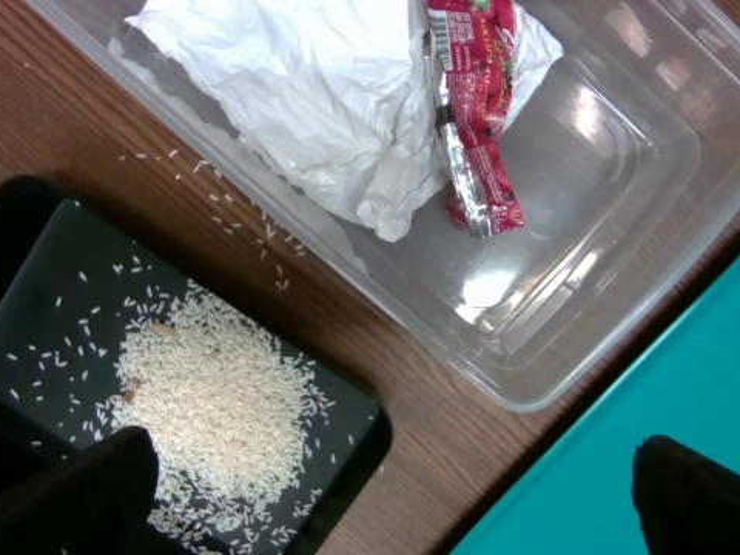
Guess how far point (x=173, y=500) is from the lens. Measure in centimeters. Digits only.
34.1
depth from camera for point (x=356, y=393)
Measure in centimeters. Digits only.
32.6
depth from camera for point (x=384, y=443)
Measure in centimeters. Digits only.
30.9
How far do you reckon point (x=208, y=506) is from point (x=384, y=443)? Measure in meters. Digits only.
0.132
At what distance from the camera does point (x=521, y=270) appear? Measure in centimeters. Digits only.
31.2
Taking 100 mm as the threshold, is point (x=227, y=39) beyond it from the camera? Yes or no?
yes
